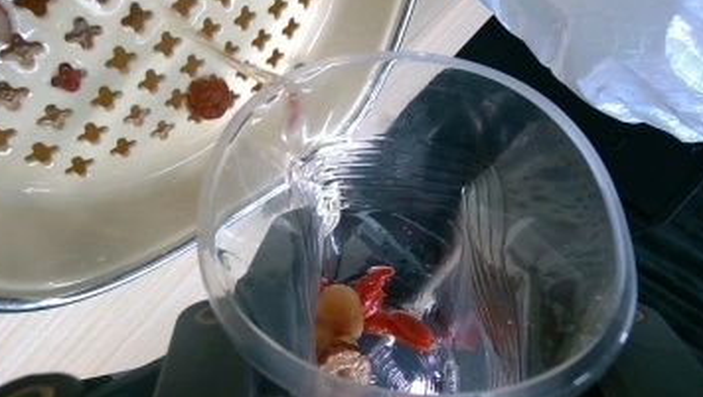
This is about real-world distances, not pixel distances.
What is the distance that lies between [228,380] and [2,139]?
0.08m

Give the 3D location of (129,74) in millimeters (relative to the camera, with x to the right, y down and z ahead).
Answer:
(-56, -31, 109)

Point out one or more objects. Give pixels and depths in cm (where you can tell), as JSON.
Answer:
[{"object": "white bag", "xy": [652, 44], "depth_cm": 15.5}, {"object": "cup", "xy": [413, 222]}, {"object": "strainer", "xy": [60, 236], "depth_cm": 12.1}]

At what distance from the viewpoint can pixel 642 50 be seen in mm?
160

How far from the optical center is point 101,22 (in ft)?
0.32

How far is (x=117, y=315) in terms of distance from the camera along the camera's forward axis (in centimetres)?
34.0

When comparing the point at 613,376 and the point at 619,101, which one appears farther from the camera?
the point at 619,101

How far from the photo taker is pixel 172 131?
0.438 ft

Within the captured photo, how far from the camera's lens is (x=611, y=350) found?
6.5 centimetres

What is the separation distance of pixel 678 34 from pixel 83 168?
0.641ft

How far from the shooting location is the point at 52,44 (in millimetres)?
91

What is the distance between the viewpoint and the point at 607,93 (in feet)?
0.67

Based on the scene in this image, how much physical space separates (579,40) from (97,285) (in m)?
0.20

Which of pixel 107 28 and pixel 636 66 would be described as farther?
pixel 636 66

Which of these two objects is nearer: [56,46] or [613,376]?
[613,376]

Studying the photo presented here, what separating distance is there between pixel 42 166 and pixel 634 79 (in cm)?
21.1

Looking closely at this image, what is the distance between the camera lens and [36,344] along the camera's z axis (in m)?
0.29

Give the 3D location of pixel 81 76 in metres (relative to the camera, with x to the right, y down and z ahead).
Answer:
(-0.062, -0.028, 0.100)
